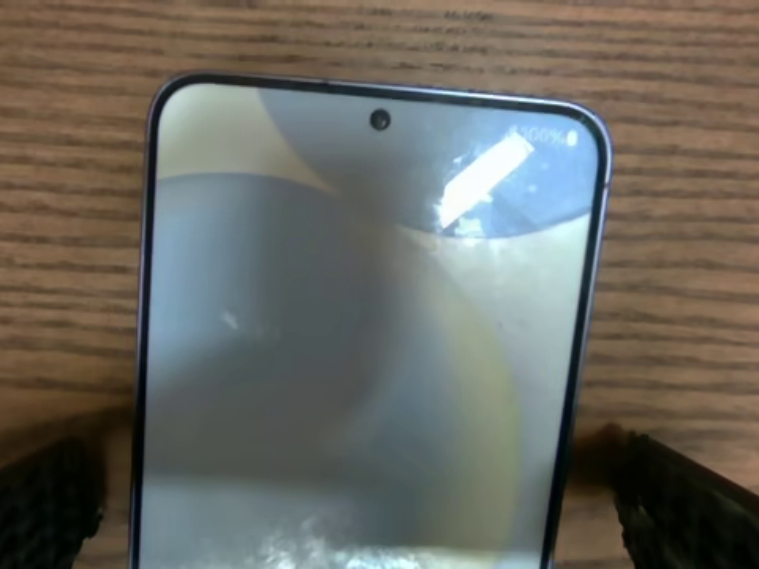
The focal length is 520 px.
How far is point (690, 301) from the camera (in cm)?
9.4
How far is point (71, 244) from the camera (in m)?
0.09
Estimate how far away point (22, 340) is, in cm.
9.5
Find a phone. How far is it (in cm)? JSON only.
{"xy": [375, 218], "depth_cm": 8.6}
